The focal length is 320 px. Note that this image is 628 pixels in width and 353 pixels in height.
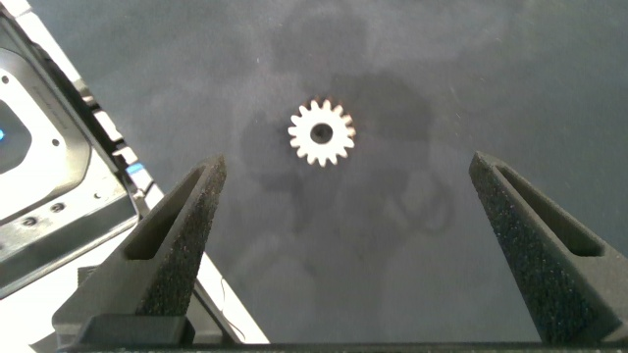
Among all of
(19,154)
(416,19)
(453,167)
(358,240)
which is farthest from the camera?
(19,154)

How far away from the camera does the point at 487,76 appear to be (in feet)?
0.68

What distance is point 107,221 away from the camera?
0.33 m

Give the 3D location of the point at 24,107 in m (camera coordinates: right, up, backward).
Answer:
(-0.260, 0.062, -0.279)

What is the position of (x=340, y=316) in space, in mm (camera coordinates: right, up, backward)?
(20, -128, -293)

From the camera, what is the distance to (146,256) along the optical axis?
3.25 inches

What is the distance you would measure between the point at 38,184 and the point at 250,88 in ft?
0.79

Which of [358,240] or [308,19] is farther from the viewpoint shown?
[358,240]

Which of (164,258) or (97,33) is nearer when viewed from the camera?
(164,258)

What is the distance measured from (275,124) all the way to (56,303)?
0.30m

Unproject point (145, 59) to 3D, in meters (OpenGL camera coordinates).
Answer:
(-0.118, 0.081, -0.216)

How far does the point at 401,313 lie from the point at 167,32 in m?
0.29

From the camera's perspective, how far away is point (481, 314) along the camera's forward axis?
11.06 inches

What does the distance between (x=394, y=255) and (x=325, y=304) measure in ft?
0.27

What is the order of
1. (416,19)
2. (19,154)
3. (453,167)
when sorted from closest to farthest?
(416,19) < (453,167) < (19,154)

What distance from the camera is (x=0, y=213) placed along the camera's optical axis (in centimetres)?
30.9

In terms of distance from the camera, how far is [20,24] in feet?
0.87

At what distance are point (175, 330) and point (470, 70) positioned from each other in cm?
21.5

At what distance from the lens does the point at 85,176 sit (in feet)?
1.03

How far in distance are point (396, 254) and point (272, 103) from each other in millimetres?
156

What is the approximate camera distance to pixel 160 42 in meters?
0.21

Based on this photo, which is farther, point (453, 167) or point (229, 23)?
point (453, 167)

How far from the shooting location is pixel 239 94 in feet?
0.73
